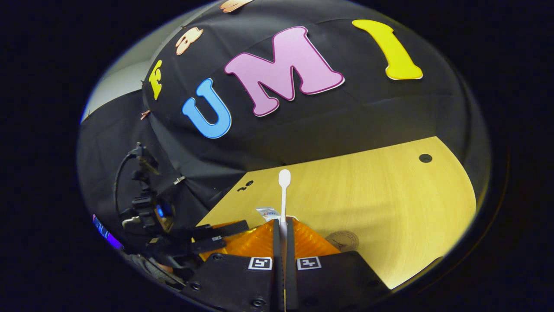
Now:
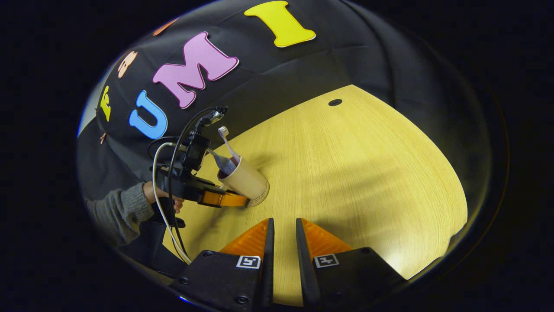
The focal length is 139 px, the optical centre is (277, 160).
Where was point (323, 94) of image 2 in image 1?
[410, 142]
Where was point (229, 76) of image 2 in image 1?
[327, 94]
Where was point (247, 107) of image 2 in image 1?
[335, 136]
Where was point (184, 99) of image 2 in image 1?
[261, 105]
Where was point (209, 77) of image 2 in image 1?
[303, 88]
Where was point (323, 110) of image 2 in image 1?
[415, 165]
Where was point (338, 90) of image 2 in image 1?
[425, 141]
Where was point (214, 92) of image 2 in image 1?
[301, 108]
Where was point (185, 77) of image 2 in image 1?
[270, 78]
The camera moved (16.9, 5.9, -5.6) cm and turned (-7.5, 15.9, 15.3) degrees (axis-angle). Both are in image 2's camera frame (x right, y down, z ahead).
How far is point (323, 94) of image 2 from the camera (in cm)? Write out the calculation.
Match in image 1: (410, 142)
Lens distortion: too large to triangulate
Estimated depth ≈ 50.9 cm
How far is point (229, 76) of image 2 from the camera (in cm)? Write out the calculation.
Match in image 1: (327, 94)
Lens distortion: too large to triangulate
Estimated depth ≈ 42.5 cm
